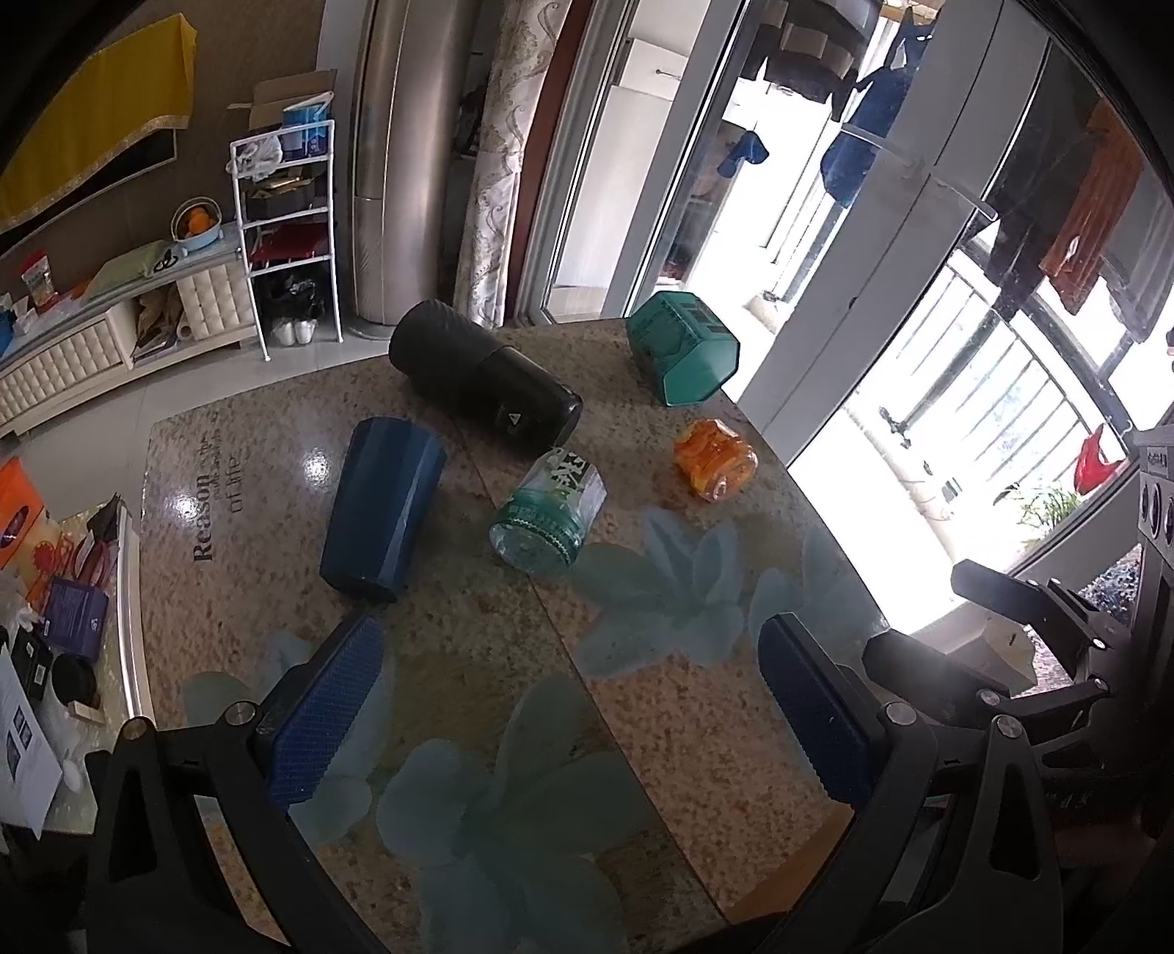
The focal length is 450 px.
Is the black tumbler at (x=454, y=362) thinner than 5.6 in across?
yes
Is the black tumbler at (x=454, y=362) positioned nearer to the camera than the white shelf rack at (x=312, y=260), or farther away from it? Answer with closer or farther.
closer
